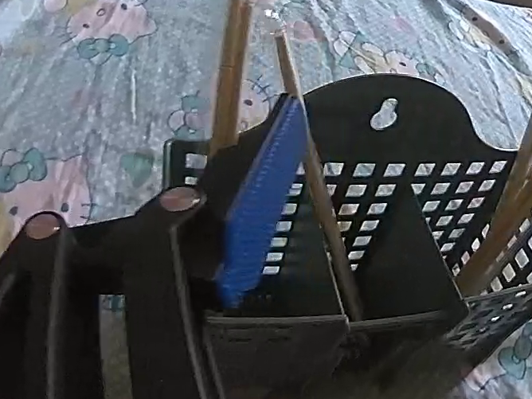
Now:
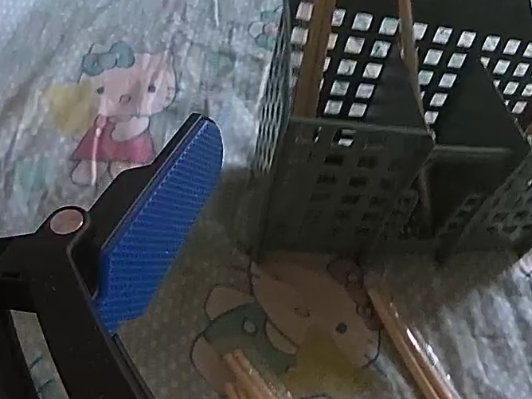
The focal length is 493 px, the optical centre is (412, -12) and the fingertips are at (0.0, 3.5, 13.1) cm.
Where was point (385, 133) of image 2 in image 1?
[291, 323]
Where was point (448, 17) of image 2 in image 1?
[368, 154]
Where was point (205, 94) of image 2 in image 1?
[122, 209]
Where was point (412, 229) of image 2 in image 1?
[346, 367]
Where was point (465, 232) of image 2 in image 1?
[407, 363]
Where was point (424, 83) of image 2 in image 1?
[348, 215]
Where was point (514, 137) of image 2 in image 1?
[448, 295]
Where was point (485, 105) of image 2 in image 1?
[414, 256]
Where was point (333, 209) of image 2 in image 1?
[254, 366]
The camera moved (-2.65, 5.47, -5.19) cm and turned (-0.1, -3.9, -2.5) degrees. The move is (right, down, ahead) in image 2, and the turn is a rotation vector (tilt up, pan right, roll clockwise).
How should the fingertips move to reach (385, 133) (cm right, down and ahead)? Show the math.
In image 1: (291, 323)
Lens distortion: too large to triangulate
Estimated depth ≈ 19.0 cm
Right of the camera ≈ -1.1 cm
Down from the camera ≈ 5.8 cm
From the fingertips = (right, down, depth) − fingertips = (-1.1, 5.8, 19.0) − (0.0, 3.5, 13.1) = (-1.1, 2.3, 5.9) cm
Would closing now pinch that exact spot? no
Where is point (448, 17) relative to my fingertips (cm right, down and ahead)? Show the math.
In image 1: (368, 154)
Lens distortion: small
Corrected for the turn = (368, 154) rotated by (0.1, 3.9, 2.5) degrees = (395, 151)
Shift in y = 151 − 17 = 134 px
Pixels from centre = 151 − (-12) = 163 px
Depth = (focal length × move down − pixels from centre × move ahead) ÷ shift = (493 × 5.47 − 163 × (-5.19)) ÷ 134 = (2696.71 − (-845.97)) ÷ 134 = 3542.68 ÷ 134 = 26.4 cm
Right of the camera = (x − centre x) × depth ÷ focal length = (448 − 412) × 26.4 ÷ 493 = 1.9 cm
Down from the camera = (y − centre y) × depth ÷ focal length = (17 − (-12)) × 26.4 ÷ 493 = 1.6 cm
From the fingertips = (right, down, depth) − fingertips = (1.9, 1.6, 26.4) − (0.0, 3.5, 13.1) = (1.9, -1.9, 13.3) cm
Would closing now pinch that exact spot? no
